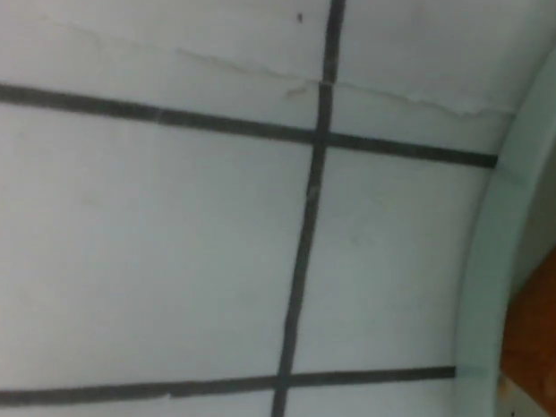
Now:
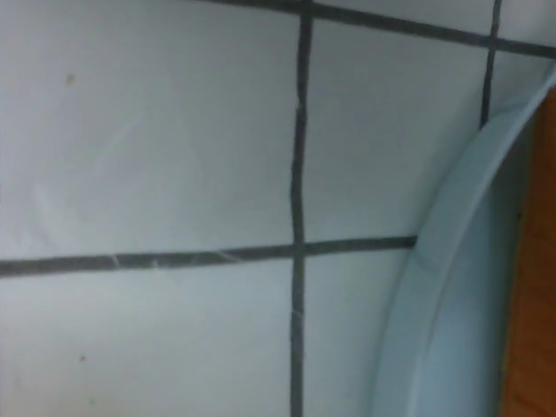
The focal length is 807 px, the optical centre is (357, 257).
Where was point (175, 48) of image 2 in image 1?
out of view
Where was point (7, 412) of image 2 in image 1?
out of view
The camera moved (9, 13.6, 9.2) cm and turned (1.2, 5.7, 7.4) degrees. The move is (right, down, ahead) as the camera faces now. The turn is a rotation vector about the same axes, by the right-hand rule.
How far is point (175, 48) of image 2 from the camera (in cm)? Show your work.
In image 1: out of view, so can't triangulate
Depth ~ 11.6 cm
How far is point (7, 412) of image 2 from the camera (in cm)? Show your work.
In image 1: out of view, so can't triangulate
Depth ~ 10.5 cm
